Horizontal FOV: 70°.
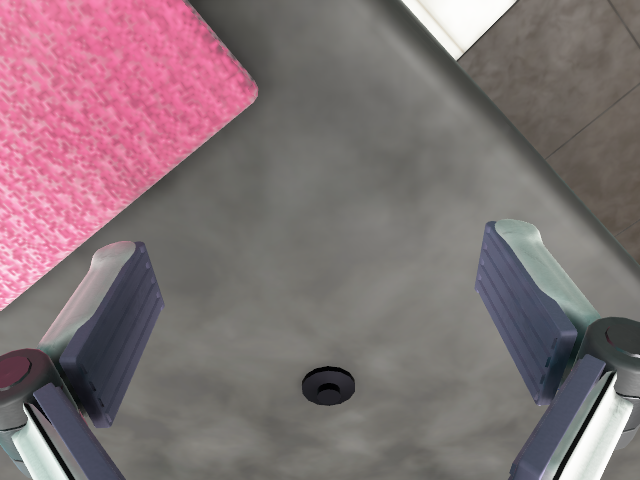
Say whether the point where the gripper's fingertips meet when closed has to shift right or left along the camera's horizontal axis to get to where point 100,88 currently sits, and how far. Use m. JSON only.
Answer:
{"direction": "left", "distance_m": 0.067}

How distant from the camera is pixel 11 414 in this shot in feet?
0.282

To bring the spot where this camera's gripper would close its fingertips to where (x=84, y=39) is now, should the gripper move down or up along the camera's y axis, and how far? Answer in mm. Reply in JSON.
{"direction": "up", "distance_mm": 66}

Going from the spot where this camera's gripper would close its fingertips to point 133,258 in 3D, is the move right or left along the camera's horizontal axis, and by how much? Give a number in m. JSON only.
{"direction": "left", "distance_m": 0.049}

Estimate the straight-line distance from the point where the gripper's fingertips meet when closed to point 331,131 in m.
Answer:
0.052

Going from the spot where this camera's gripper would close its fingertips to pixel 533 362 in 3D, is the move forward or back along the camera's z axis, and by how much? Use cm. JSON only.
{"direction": "back", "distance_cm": 3.3}

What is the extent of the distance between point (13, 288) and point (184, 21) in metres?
0.131

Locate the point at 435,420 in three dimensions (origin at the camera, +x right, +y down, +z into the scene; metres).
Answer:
(0.065, 0.102, 0.257)

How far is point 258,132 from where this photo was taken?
16.1 cm

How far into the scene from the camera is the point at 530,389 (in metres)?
0.106

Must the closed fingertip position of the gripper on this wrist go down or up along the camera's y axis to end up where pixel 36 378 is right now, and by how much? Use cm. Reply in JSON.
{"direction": "down", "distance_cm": 2.0}

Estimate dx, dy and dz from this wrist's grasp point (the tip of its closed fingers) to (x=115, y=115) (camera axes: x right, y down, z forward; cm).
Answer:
(-6.5, -4.7, 1.0)

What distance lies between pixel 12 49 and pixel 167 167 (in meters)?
0.055

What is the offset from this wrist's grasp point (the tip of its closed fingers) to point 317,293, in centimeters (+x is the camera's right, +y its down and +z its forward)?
(0.0, 1.7, 6.7)

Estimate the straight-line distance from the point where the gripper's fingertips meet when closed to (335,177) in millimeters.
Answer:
47

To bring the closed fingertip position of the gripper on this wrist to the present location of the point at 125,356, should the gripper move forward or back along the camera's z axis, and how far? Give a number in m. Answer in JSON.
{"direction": "back", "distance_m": 0.022}

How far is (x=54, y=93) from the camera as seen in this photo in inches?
5.61

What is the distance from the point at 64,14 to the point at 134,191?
0.058 metres

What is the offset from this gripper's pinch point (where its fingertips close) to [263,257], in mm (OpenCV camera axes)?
(-23, 0, 55)

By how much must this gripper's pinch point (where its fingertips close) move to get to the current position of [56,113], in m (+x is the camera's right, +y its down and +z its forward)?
(-0.083, -0.048, 0.010)
